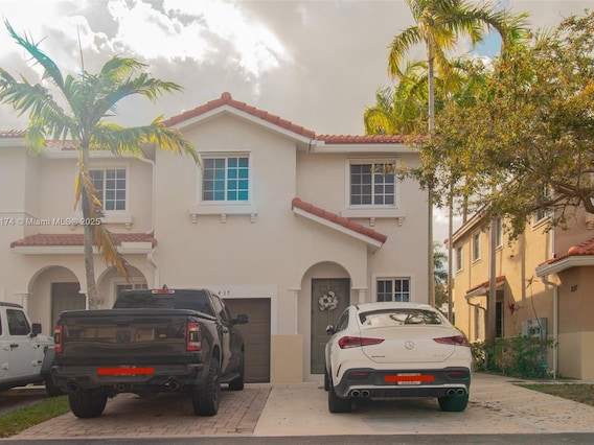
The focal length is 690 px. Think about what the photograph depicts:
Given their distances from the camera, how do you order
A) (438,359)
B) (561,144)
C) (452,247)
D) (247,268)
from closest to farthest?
(438,359) → (561,144) → (247,268) → (452,247)

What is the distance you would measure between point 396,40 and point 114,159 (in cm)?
808

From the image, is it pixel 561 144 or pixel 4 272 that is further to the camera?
pixel 4 272

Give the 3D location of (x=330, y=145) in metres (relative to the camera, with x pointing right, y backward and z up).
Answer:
(0.84, -17.23, 1.91)

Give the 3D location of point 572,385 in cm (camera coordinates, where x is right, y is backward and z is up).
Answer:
(554, -1390, -329)

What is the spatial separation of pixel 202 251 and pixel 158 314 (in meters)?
7.59

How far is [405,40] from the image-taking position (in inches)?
733

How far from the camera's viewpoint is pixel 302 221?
16.5 meters

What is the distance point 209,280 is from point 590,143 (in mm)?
9015

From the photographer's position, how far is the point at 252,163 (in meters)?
16.8

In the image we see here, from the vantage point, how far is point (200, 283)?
16436 mm

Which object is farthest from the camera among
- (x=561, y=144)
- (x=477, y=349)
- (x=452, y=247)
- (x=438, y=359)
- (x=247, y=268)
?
(x=452, y=247)

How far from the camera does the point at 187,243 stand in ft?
54.3

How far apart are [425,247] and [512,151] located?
6249mm

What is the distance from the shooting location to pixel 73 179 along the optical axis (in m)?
17.8

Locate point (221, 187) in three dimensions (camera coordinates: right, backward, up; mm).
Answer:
(-1850, -16933, 855)

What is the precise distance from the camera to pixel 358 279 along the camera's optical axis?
16179mm

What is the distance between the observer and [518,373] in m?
17.8

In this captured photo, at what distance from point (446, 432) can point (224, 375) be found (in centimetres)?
410

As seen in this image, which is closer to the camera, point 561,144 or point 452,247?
point 561,144

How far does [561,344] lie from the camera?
1774 centimetres

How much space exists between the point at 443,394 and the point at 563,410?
2297 mm

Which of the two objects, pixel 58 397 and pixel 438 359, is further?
pixel 58 397
